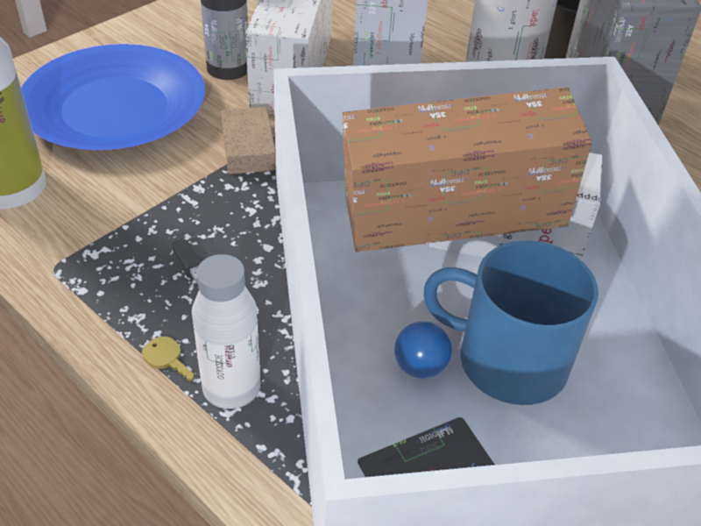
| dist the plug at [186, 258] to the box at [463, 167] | 25.2 cm |
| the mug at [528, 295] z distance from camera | 65.9 cm |
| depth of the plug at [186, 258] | 70.2 cm |
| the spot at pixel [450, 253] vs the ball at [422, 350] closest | the ball at [422, 350] |
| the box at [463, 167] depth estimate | 58.4 cm |
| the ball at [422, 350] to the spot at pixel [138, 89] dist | 45.6 cm |
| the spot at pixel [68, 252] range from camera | 72.0 cm |
